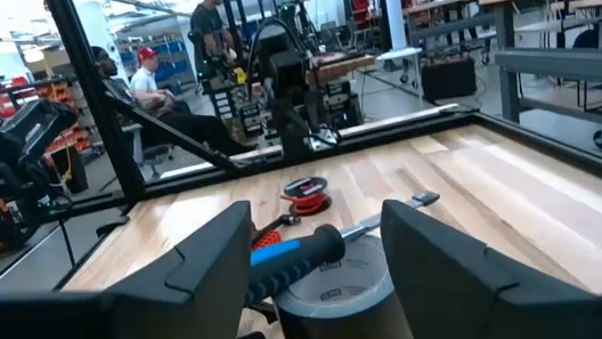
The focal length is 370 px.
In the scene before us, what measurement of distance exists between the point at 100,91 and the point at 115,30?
4.689 meters

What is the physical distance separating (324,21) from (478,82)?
194.1 cm

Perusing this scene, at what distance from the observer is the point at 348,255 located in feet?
1.077

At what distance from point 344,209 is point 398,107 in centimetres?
368.4

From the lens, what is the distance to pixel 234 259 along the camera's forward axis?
0.082m

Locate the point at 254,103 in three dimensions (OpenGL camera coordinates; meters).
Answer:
(-0.077, 0.109, -0.601)

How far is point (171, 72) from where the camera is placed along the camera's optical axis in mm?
4912

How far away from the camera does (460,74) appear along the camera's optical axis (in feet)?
13.229

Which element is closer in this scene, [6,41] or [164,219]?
[164,219]

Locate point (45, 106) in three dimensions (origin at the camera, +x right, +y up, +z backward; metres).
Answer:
(-0.645, 0.158, -0.884)

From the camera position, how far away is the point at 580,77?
4.887 ft

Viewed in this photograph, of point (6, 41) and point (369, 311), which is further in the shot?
point (6, 41)

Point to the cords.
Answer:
(306,191)

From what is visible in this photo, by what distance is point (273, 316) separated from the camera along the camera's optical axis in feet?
1.176

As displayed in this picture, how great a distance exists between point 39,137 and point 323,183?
2.318 ft

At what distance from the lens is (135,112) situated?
0.723 metres

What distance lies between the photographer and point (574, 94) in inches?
70.95

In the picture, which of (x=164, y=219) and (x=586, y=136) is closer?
(x=164, y=219)
